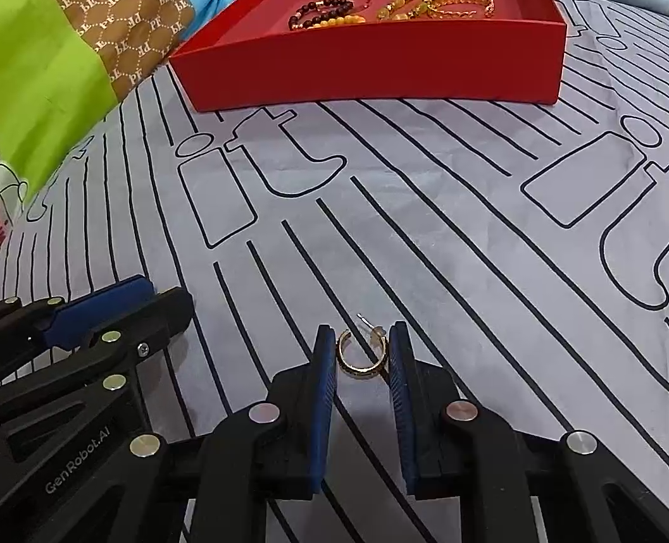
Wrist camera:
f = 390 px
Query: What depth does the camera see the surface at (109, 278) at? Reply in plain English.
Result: Maybe 18.7 cm.
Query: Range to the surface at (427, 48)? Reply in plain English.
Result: Roughly 17.1 cm.
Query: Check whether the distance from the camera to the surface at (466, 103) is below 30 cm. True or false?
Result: true
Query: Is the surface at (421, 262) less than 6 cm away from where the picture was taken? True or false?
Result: false
